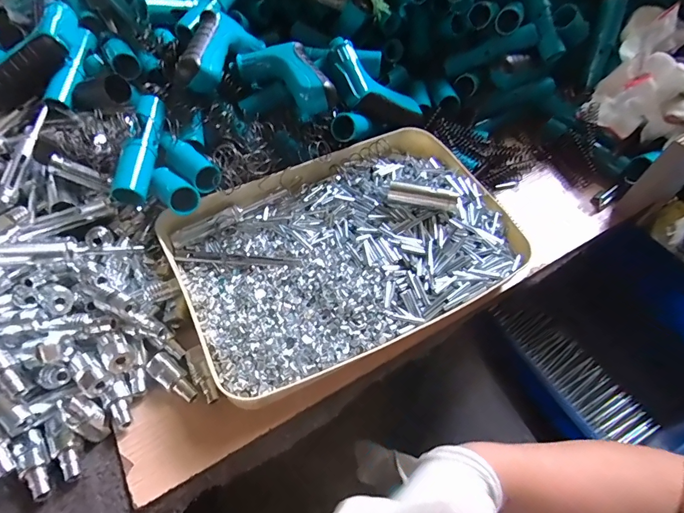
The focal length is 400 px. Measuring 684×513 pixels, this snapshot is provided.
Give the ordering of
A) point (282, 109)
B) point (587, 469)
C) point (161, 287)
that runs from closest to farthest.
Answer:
1. point (587, 469)
2. point (161, 287)
3. point (282, 109)

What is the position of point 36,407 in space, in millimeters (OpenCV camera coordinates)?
(-245, 121, 314)

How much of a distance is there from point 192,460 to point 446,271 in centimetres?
27.4

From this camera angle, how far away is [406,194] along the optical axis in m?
0.408

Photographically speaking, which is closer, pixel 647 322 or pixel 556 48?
pixel 556 48

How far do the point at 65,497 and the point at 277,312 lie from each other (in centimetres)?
21.0

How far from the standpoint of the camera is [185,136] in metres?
0.438

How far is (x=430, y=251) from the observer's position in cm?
39.3

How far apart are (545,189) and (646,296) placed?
304 mm

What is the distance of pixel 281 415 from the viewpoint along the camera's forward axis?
0.339 meters

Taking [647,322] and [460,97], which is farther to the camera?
[647,322]

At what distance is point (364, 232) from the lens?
405 mm

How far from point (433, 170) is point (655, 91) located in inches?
11.97

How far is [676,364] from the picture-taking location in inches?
26.60

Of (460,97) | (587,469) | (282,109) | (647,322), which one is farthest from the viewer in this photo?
(647,322)

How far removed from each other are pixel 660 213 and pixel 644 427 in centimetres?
60.5

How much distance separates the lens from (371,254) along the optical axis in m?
0.391

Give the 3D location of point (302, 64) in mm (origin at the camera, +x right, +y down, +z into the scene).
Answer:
(-44, -209, 436)

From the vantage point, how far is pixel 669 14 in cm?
51.3

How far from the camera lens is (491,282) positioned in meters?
0.377

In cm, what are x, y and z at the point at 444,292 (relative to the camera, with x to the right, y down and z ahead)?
(9.5, 3.4, 37.0)

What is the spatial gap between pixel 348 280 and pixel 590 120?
0.423 m

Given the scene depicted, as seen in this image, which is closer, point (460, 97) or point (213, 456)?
point (213, 456)
